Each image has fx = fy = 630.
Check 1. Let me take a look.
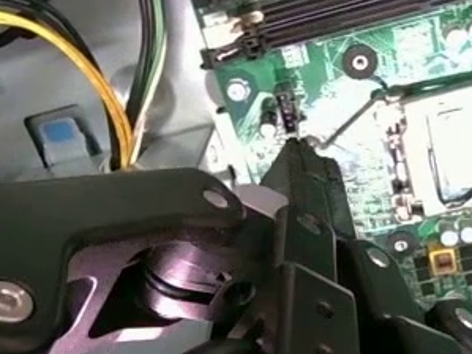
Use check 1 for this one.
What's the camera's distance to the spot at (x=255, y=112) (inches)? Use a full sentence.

The spot at (x=255, y=112) lies at roughly 9.0 inches from the camera.

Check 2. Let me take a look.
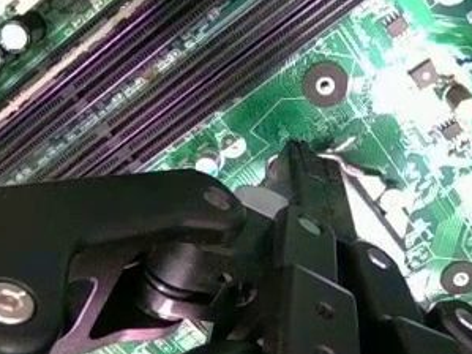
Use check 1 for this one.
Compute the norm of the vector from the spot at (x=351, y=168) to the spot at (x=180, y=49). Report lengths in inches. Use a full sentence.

The Euclidean distance from the spot at (x=351, y=168) to the spot at (x=180, y=49) measures 3.0 inches.

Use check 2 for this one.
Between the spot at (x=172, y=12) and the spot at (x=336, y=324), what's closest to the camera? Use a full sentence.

Of the spot at (x=172, y=12) and the spot at (x=336, y=324), the one in front from the camera's view is the spot at (x=336, y=324).

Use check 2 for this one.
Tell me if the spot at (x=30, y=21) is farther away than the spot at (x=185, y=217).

Yes.

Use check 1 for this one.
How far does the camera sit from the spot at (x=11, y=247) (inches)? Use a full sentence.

The z-distance from the camera to the spot at (x=11, y=247) is 3.2 inches.

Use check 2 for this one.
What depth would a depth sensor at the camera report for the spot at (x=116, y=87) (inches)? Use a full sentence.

Measured from the camera, the spot at (x=116, y=87) is 6.4 inches away.

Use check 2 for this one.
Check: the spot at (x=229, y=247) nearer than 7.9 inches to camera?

Yes.

